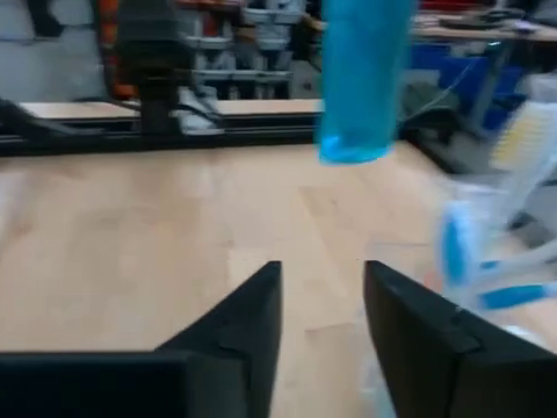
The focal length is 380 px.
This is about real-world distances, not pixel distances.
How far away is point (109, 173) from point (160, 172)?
0.06 metres

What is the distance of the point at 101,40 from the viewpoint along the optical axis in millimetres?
2365

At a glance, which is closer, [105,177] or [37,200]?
[37,200]

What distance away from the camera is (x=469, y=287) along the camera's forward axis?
12.5 centimetres

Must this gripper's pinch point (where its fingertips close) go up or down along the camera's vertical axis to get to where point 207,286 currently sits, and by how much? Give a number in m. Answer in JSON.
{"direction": "down", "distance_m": 0.044}

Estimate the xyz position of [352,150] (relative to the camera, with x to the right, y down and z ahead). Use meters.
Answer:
(0.026, -0.021, 0.133)

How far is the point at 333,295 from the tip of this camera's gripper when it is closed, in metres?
0.21

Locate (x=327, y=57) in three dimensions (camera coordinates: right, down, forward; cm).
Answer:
(1.7, -5.0, 12.4)

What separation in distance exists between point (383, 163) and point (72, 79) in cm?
279.4

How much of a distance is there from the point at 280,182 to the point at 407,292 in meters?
0.37

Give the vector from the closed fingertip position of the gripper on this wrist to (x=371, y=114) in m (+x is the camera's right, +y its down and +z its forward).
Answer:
(0.019, -0.051, 0.018)

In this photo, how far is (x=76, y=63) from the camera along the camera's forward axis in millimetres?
2508

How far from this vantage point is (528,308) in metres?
0.31

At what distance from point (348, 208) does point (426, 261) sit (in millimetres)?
102

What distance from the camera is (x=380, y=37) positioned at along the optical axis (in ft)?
0.38

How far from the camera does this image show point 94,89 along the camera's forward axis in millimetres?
2619

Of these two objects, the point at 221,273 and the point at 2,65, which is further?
the point at 2,65

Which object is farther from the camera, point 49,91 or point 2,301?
point 49,91

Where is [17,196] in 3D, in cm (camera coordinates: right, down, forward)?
(-27.2, -1.3, 39.4)

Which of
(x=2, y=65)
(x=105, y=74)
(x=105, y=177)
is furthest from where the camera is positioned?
(x=2, y=65)

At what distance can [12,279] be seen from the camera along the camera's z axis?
0.30 meters

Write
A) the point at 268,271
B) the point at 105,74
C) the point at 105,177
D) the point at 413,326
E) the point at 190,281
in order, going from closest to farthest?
the point at 413,326 → the point at 268,271 → the point at 190,281 → the point at 105,177 → the point at 105,74

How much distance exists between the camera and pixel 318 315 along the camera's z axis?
291 mm

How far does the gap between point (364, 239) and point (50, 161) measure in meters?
0.38

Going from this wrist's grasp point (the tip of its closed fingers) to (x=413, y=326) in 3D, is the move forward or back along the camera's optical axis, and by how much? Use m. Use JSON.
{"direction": "back", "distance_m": 0.037}

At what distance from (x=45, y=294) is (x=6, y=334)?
0.04 meters

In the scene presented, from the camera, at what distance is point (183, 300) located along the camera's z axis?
0.968 feet
